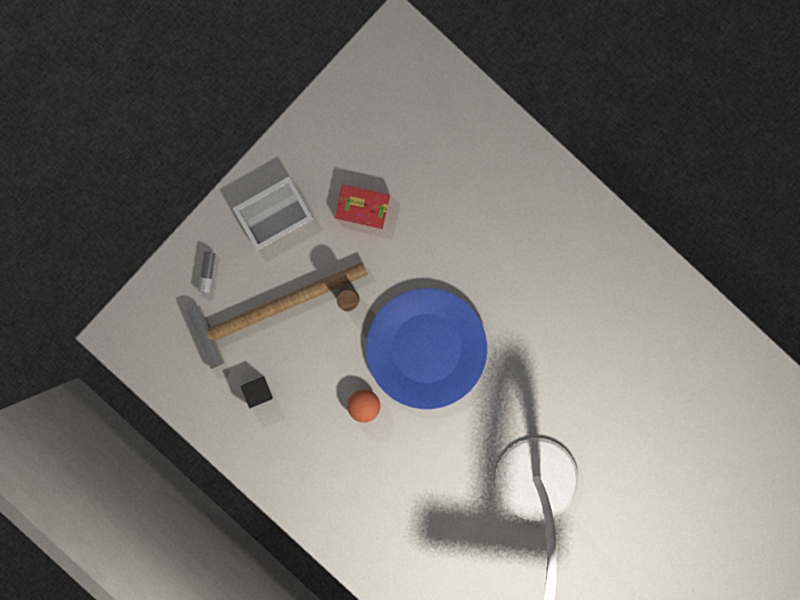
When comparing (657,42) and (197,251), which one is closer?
(197,251)

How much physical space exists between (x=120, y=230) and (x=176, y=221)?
123mm

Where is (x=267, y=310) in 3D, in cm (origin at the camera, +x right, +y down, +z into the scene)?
(-23.0, 1.8, 303.7)

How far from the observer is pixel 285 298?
9.967 feet

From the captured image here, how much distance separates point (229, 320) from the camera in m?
3.043

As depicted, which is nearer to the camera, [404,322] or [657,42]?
[404,322]

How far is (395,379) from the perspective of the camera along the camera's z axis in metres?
3.055

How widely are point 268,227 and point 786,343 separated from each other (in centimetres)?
130.8

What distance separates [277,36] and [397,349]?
3.263ft

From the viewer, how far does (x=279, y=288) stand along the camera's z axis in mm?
3061

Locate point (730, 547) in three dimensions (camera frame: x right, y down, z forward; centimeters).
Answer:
(58.1, 43.5, 307.3)

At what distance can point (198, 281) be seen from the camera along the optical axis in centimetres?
306.1

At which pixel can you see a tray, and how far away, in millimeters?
[273,213], 3054 millimeters

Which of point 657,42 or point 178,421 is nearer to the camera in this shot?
point 178,421

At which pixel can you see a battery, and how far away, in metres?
(206, 272), 3.040 metres

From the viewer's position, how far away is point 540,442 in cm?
305.0

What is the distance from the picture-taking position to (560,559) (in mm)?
3075

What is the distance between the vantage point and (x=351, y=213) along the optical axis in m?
3.028

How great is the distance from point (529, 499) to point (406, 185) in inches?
23.21
